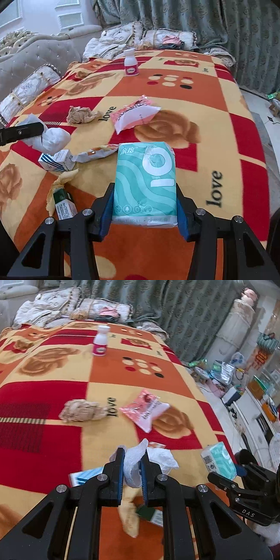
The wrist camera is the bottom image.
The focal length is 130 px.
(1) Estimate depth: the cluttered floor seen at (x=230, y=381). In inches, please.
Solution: Somewhere near 66.6 in.
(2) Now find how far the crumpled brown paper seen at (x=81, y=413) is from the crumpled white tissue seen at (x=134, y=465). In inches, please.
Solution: I'd say 5.7 in.
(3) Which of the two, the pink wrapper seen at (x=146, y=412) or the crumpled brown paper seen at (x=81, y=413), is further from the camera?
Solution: The pink wrapper, I'd say.
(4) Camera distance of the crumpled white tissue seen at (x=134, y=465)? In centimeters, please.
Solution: 10.6 cm.
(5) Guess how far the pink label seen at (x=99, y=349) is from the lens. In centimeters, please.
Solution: The camera is 38.1 cm from the pink label seen at (x=99, y=349).
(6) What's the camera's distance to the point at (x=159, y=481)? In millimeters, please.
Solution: The depth is 73 mm.
